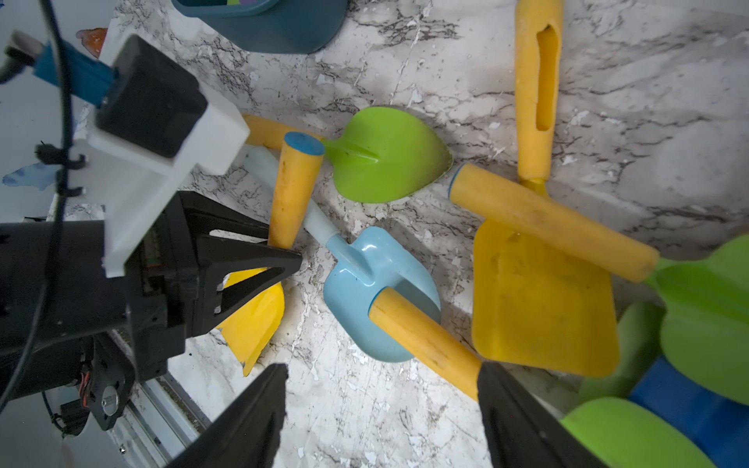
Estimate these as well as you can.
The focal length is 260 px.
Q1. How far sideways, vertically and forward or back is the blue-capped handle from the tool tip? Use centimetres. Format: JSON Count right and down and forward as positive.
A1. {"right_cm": -5.2, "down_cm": -3.7, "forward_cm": 9.3}

